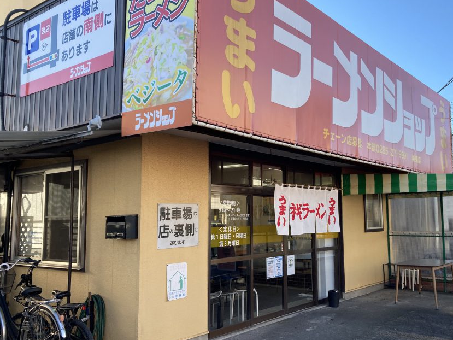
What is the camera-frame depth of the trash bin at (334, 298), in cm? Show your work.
Opposite edges: (334, 289), (334, 307)
Real size across the line of sight ≈ 39.8 cm
Size in the image = 307 - 289 = 18 px
Focal length ≈ 400 px
Distance = focal length * real size / size in the image = 400 * 39.8 / 18 = 884.4 cm
